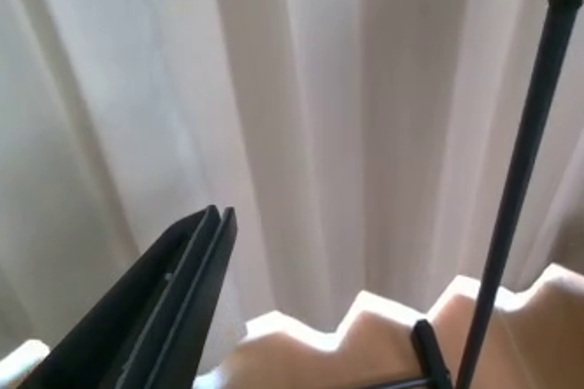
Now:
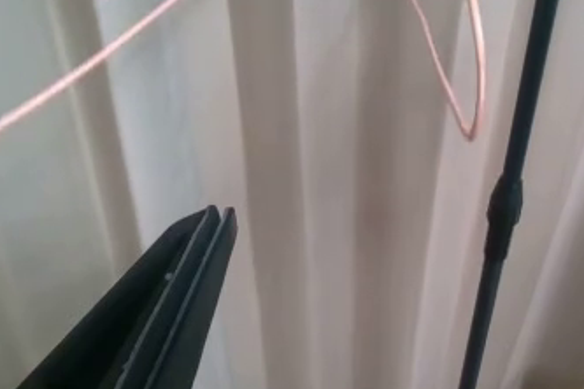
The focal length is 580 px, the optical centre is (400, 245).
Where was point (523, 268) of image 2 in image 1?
[573, 80]
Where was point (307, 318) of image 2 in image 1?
[302, 141]
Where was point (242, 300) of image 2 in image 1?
[219, 121]
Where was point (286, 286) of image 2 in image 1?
[273, 99]
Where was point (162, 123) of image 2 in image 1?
out of view
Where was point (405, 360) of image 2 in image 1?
[425, 199]
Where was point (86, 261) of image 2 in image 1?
[3, 61]
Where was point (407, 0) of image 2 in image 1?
out of view
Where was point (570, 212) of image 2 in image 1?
out of view
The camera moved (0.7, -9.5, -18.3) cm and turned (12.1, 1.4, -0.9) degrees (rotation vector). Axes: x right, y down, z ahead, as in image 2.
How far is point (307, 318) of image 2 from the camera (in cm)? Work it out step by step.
In image 1: (302, 141)
Lens distortion: small
Without the rotation = (302, 141) rotated by (-12.1, -1.4, 0.9) degrees = (290, 263)
Shift in y = 263 - 318 = -55 px
Pixels from centre = 263 - 245 = 18 px
Depth = (focal length * move down - pixels from centre * move ahead) / shift = (580 * (-9.5) - 18 * (-18.3)) / (-55) = (-5510 - (-329.4)) / (-55) = -5180.6 / (-55) = 94.2 cm
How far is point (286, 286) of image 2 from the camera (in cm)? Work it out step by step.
In image 1: (273, 99)
Lens distortion: small
Without the rotation = (273, 99) rotated by (-12.1, -1.4, 0.9) degrees = (263, 222)
Shift in y = 222 - 286 = -64 px
Pixels from centre = 222 - 245 = -23 px
Depth = (focal length * move down - pixels from centre * move ahead) / shift = (580 * (-9.5) - (-23) * (-18.3)) / (-64) = (-5510 - 420.9) / (-64) = -5930.9 / (-64) = 92.7 cm
